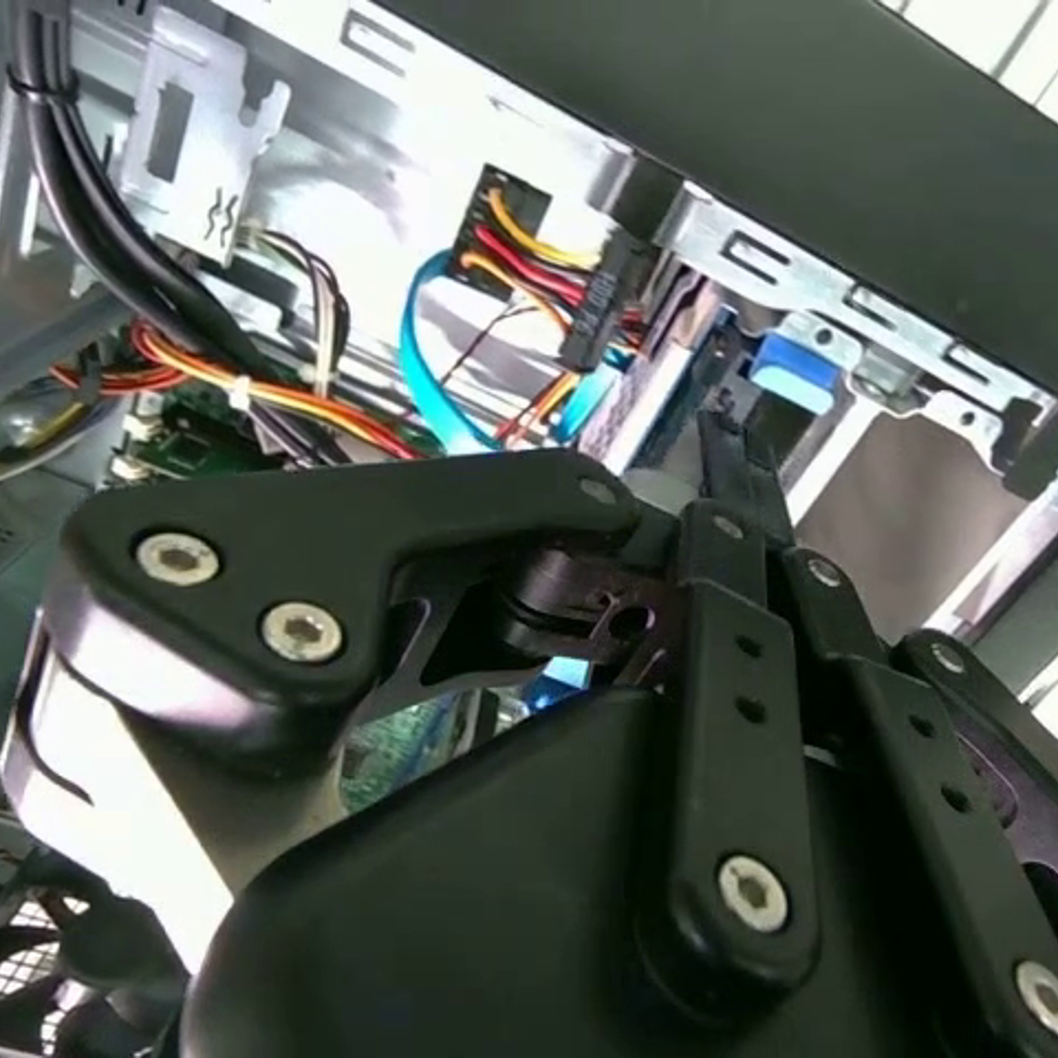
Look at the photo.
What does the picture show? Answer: A black robotic gripper reaches into an open metal computer case with coloured cables and green circuit boards inside.
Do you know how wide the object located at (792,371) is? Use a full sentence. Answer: Measured across, the object located at (792,371) comes to 0.5 inches.
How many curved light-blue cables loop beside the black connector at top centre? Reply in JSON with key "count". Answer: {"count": 1}
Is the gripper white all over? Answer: No, it's mostly black.
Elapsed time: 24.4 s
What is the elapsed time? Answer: 24.4 s
